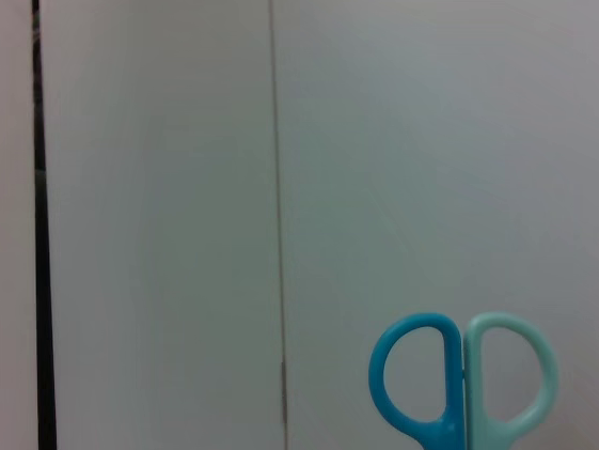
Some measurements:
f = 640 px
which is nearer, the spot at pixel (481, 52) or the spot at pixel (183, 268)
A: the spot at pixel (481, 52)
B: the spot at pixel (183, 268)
A
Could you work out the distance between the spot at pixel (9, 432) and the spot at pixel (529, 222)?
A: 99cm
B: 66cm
B
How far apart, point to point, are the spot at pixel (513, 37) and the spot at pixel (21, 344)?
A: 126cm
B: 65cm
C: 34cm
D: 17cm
B
